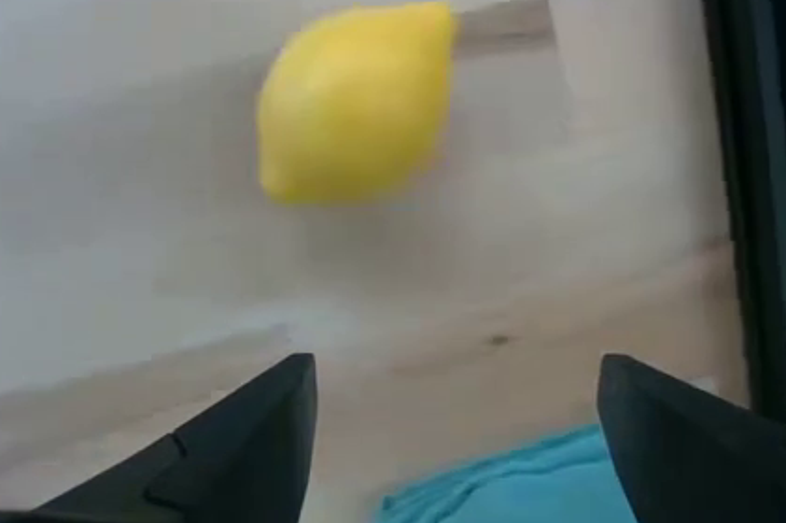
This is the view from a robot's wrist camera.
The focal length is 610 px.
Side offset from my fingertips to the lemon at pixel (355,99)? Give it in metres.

Just about 0.025 metres left.

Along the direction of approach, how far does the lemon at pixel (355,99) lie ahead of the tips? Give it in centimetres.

Roughly 5.2 centimetres ahead of the tips.

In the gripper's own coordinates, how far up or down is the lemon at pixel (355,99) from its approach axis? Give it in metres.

Move the gripper 0.045 metres up.

